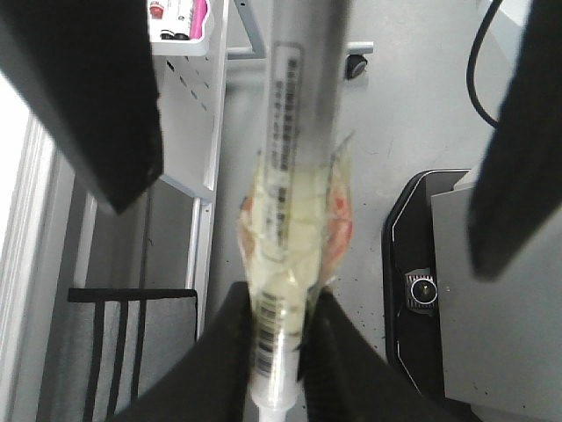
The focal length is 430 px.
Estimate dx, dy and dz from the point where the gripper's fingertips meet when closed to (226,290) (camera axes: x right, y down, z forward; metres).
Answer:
(-0.134, 0.203, 0.935)

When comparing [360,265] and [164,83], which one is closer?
[164,83]

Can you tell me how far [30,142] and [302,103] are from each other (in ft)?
0.84

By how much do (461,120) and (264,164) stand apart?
1078 millimetres

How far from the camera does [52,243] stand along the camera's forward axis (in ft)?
0.95

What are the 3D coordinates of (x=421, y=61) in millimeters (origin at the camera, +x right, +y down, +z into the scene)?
(354, -333, 1106)

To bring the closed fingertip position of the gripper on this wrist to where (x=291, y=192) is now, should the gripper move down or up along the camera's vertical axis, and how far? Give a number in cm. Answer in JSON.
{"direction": "up", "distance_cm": 3.3}

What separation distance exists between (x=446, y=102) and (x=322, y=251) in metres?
1.08

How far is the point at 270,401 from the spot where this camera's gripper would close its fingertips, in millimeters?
21

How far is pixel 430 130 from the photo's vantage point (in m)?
1.06

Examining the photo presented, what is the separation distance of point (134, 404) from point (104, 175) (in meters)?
0.05

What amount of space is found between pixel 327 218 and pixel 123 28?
0.06 metres

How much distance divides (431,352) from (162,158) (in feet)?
2.83

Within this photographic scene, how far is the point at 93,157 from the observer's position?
0.09 metres

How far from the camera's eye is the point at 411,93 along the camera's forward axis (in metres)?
1.09

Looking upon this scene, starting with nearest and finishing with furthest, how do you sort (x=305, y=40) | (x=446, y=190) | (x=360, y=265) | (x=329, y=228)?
1. (x=305, y=40)
2. (x=329, y=228)
3. (x=446, y=190)
4. (x=360, y=265)

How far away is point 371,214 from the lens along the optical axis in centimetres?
104.1

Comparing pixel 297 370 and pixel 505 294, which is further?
pixel 505 294

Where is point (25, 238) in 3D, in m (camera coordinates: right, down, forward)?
(-0.156, 0.028, 0.267)

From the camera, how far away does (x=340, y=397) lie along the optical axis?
0.222 ft

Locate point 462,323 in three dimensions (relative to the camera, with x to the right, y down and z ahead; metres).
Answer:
(0.299, 0.215, 0.723)

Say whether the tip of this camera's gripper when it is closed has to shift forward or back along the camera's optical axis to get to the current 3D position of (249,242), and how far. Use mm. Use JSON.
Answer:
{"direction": "back", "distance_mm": 19}

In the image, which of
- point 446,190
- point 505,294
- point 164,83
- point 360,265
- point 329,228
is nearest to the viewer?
point 329,228

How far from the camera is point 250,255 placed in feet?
0.32

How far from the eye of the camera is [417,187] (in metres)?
0.93

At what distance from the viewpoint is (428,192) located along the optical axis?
2.965 feet

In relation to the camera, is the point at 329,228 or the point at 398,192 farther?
the point at 398,192
